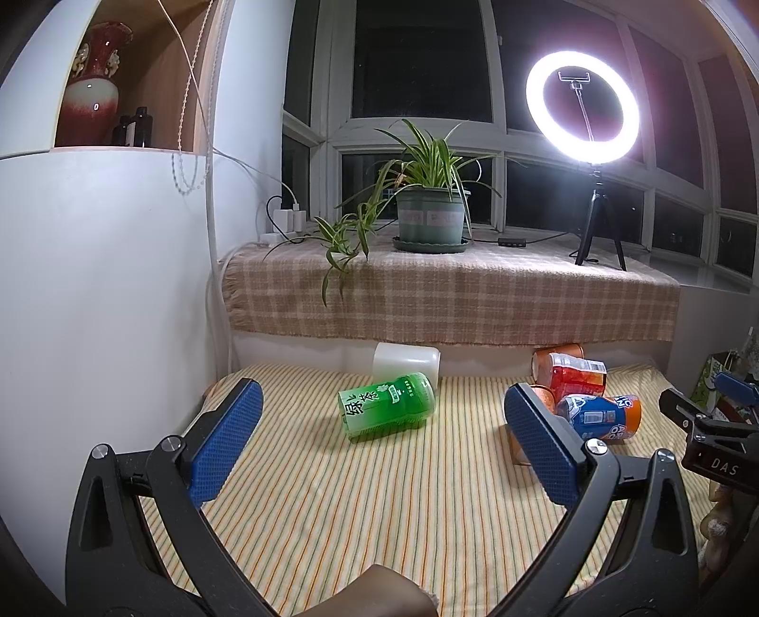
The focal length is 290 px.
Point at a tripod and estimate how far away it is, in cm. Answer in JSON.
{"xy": [583, 108], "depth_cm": 38.8}
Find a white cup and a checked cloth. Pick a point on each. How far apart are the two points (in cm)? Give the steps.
White cup: at (406, 364), depth: about 41.2 cm
Checked cloth: at (450, 294), depth: about 43.9 cm
Gap in the image plane: about 12.2 cm
Depth gap = 43.9 - 41.2 = 2.7 cm
Total distance = sqrt(gap in the image plane^2 + depth gap^2) = sqrt(12.2^2 + 2.7^2) = 12.5 cm
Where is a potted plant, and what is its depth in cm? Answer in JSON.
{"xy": [430, 213], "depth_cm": 49.8}
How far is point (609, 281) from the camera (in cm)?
39.8
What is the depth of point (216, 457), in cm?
6.9
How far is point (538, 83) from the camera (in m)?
0.40
